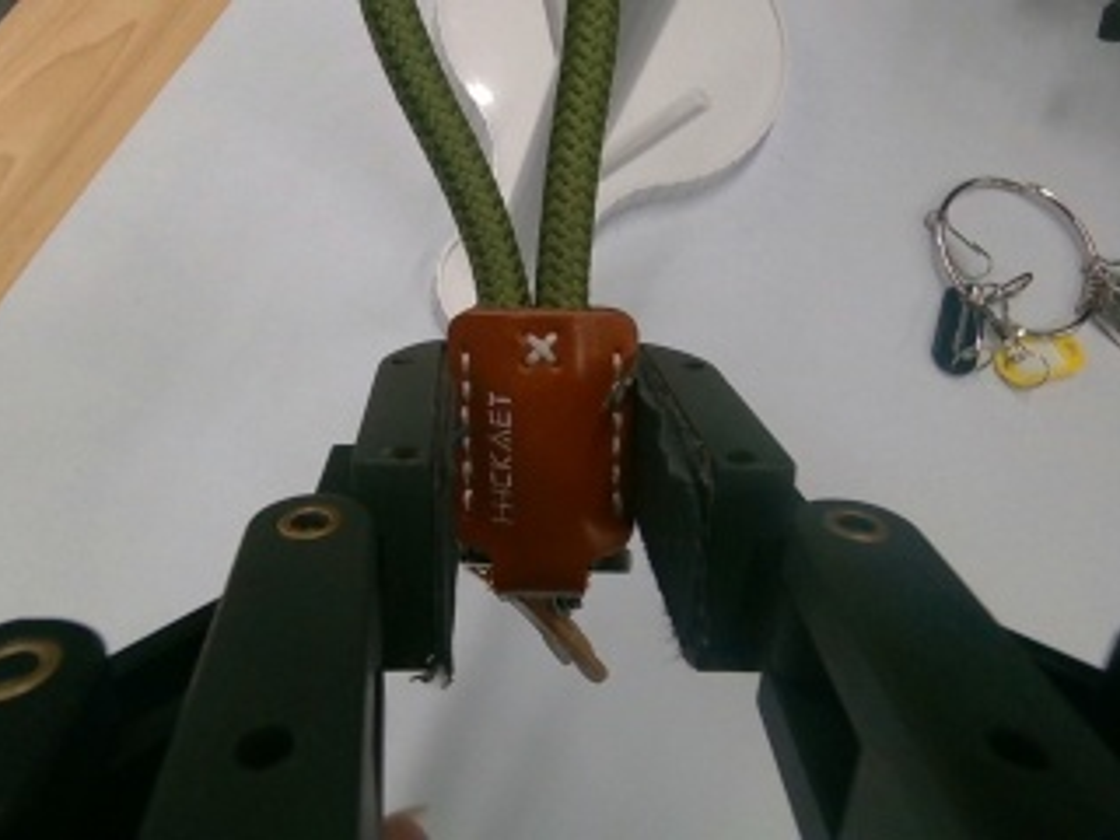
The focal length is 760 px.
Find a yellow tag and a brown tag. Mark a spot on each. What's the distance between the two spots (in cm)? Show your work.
Yellow tag: at (1037, 358), depth ≈ 35.2 cm
Brown tag: at (540, 358), depth ≈ 9.8 cm
Gap across the image ≈ 25.1 cm
Depth gap = 35.2 − 9.8 = 25.4 cm
Total distance = √(gap across the image² + depth gap²) = √(25.1² + 25.4²) = 35.7 cm
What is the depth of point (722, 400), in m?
0.092
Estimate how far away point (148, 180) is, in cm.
30.6
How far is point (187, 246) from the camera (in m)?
0.302
